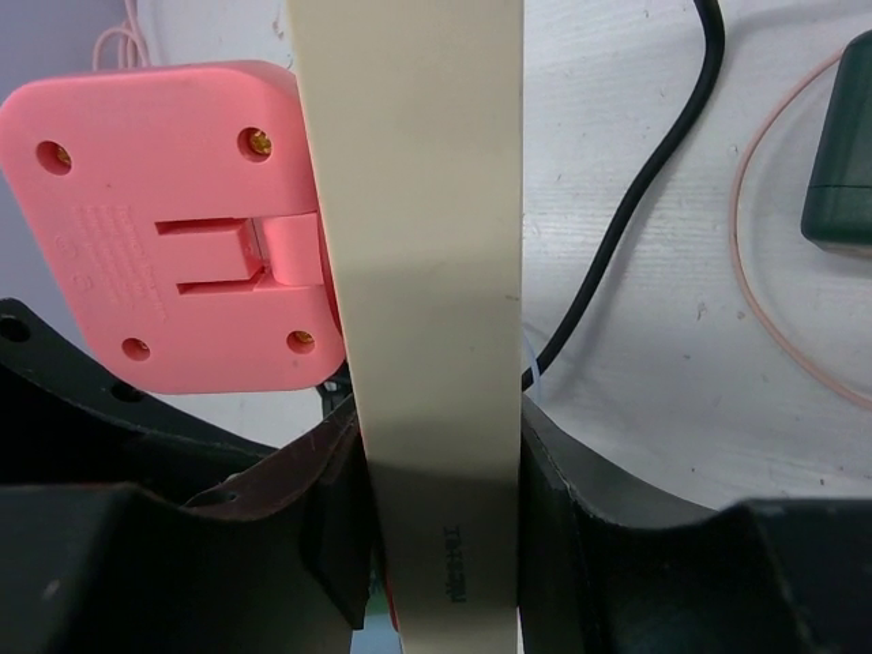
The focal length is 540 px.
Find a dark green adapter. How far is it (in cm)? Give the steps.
Location: (838, 150)
Opposite edges: (836, 71), (836, 247)
Apparent size = 247 - 71 = 176 px
Actual size: about 5.0 cm
Depth = focal length * actual size / apparent size = 540 * 5.0 / 176 = 15.3 cm
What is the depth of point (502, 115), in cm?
6.9
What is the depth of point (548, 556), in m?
0.079
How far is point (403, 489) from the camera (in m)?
0.103
